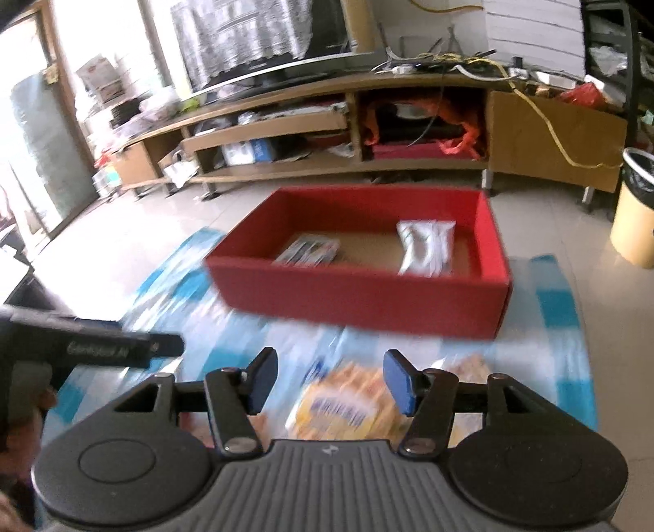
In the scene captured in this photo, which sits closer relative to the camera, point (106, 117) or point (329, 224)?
point (329, 224)

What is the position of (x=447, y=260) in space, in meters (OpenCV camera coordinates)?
(0.124, -0.026, 0.304)

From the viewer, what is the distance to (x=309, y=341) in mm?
286

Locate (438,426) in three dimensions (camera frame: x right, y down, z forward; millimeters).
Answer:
(26, 33, 63)

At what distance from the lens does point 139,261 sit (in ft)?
3.390

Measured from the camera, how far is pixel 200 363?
0.943ft

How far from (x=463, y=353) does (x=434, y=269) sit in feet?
0.303

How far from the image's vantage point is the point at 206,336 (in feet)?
1.026

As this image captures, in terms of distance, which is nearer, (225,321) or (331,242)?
(225,321)

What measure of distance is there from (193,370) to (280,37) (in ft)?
3.610

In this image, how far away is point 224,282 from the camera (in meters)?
0.299

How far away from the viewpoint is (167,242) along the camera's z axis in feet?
3.526

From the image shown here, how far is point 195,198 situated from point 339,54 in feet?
2.878

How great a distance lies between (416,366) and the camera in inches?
9.71

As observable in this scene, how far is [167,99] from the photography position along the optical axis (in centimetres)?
114.6

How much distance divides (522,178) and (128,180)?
6.495 feet

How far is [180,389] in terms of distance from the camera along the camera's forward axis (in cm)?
8.3

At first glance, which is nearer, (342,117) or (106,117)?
(342,117)

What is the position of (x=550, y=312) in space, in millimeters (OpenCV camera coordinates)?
(223, 27, 249)

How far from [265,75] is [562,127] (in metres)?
1.095

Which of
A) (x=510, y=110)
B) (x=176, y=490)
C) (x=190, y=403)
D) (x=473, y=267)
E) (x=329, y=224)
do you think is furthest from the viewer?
(x=510, y=110)

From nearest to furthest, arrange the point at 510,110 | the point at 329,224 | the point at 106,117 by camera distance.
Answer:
the point at 329,224 < the point at 510,110 < the point at 106,117

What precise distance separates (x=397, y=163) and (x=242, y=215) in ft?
1.901
